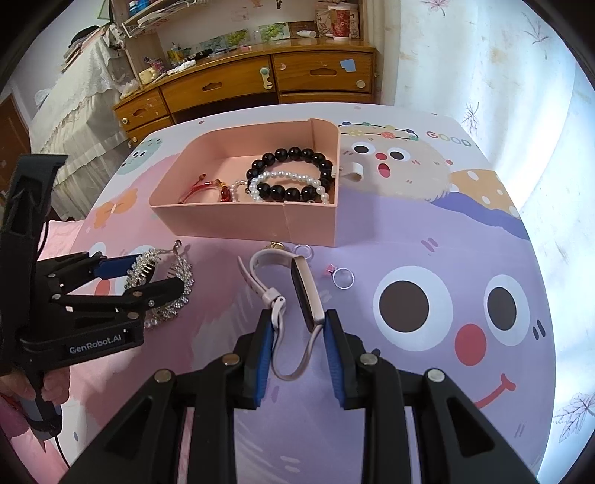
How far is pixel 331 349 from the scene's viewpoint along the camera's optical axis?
91mm

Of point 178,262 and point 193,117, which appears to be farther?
point 193,117

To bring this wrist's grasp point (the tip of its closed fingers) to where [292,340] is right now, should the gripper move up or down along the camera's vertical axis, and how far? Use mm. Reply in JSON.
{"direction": "down", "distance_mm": 22}

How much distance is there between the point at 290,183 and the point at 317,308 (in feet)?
0.500

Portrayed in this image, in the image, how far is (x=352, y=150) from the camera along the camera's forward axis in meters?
0.254

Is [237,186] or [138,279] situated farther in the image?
[237,186]

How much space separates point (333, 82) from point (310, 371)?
2.743 feet

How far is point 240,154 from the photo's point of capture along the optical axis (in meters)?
0.265

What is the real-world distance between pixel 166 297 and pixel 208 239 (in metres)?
0.076

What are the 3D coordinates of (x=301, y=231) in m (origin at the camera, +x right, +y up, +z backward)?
(0.002, 0.019, -0.176)

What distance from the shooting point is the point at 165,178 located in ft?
0.658

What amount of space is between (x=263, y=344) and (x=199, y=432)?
47 millimetres

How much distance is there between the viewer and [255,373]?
0.230 ft

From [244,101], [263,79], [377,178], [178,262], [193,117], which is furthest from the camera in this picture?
[193,117]

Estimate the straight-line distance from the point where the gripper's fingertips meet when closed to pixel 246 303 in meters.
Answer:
0.058

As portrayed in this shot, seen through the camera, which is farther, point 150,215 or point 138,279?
point 150,215

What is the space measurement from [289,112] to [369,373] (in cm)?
38.8

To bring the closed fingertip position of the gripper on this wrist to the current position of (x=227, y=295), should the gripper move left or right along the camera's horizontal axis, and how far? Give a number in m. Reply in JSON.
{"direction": "left", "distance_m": 0.058}

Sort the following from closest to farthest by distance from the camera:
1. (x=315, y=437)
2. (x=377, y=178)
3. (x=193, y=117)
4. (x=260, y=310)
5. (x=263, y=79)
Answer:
(x=315, y=437), (x=260, y=310), (x=377, y=178), (x=263, y=79), (x=193, y=117)

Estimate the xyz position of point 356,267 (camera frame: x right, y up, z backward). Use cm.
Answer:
(4.6, -0.9, -17.5)

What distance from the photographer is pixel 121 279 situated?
0.647ft

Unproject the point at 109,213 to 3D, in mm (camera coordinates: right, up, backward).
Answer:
(-301, 69, -265)

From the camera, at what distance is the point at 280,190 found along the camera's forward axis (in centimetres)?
20.7

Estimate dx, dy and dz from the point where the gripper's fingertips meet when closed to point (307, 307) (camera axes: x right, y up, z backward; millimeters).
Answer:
(4, 9, 11)

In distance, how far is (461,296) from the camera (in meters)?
0.150

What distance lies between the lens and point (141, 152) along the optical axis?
0.350 metres

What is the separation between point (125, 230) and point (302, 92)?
74.6cm
